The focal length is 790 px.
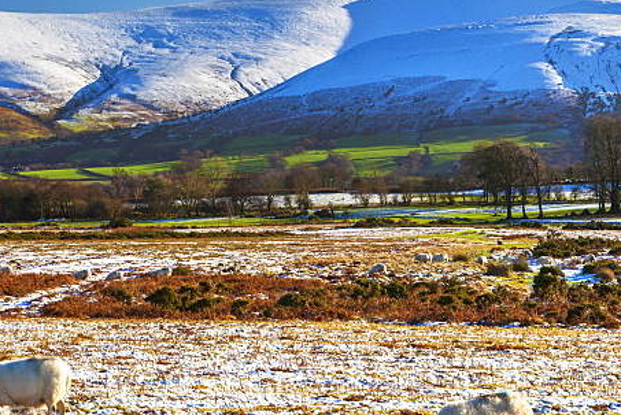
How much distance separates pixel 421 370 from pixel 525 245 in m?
45.4

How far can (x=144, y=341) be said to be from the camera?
2598cm

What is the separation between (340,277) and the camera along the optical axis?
4536 cm

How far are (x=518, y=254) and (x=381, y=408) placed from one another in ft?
140

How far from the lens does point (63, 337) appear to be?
26958 mm

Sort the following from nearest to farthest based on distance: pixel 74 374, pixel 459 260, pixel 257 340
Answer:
pixel 74 374 < pixel 257 340 < pixel 459 260

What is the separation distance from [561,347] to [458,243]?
142 ft

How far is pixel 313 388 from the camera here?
18.1m

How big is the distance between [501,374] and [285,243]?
2067 inches

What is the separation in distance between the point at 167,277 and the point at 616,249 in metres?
32.4

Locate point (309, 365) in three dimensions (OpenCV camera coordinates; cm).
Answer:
(-3, 432, 2133)

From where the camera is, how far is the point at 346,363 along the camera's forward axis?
71.0 ft

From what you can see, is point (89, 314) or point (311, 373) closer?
point (311, 373)

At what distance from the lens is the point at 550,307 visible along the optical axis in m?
35.0

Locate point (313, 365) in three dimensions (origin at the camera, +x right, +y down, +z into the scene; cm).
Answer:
(8, 432, 2133)

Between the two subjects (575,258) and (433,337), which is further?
(575,258)

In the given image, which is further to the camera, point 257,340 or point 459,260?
point 459,260

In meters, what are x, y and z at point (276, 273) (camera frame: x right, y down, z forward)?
(-2.09, 4.11, 48.37)

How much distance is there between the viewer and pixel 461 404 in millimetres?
11914

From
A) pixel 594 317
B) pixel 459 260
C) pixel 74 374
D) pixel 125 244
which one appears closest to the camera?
pixel 74 374

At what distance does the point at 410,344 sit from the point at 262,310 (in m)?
11.0

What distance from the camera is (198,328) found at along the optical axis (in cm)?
3003

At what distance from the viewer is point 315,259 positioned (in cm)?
5512
